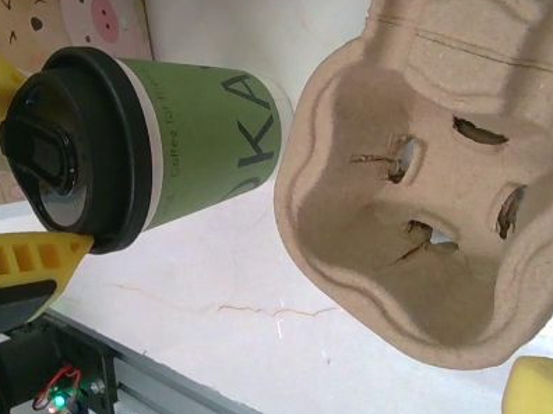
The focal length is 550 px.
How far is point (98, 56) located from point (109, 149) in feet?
0.124

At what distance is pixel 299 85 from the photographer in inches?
11.02

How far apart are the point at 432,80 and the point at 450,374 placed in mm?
142

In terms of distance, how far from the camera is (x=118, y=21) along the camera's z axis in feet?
1.089

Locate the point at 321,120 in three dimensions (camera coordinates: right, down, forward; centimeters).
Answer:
(1.7, -3.3, 20.9)

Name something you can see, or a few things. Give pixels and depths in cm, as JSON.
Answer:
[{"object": "cartoon-pig mat", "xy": [62, 7], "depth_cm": 29.8}]

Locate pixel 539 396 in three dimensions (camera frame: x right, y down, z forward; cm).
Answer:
(4.1, 2.9, 9.0)

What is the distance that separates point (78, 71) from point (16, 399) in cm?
39.5

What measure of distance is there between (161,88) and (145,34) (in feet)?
0.524

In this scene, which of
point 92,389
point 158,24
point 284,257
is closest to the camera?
point 284,257

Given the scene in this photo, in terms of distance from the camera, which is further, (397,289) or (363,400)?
(363,400)

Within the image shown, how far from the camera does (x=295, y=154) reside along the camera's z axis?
0.712 ft

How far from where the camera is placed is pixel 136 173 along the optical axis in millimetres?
199

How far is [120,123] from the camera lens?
19.8 centimetres

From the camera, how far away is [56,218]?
0.222 m

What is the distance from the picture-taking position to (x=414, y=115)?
22.5 centimetres

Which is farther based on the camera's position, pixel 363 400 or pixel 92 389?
pixel 92 389

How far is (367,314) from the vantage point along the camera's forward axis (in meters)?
0.209
